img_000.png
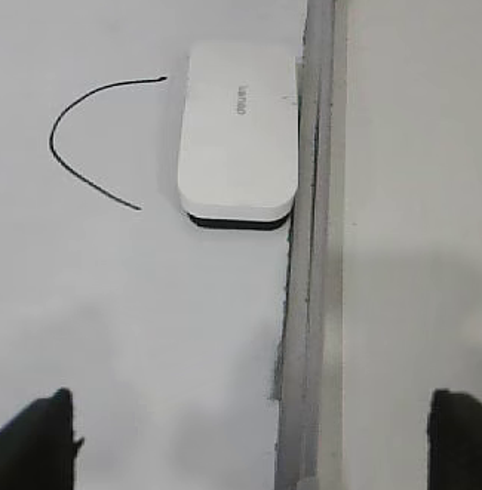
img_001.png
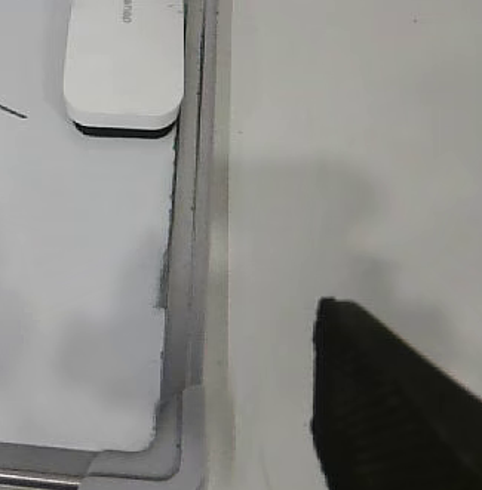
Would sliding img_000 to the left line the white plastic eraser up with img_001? yes
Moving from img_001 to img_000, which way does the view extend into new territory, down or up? up
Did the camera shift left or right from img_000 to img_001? right
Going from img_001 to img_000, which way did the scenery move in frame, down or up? down
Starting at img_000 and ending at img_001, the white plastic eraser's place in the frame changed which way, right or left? left
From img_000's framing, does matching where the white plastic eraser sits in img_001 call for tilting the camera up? no
